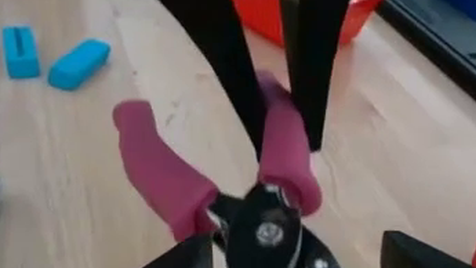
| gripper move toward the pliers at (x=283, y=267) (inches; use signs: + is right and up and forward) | -0.1, +0.0, -0.3 |
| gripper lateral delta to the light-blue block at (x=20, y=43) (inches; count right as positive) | -7.4 |
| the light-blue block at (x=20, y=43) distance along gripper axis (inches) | 10.0 |
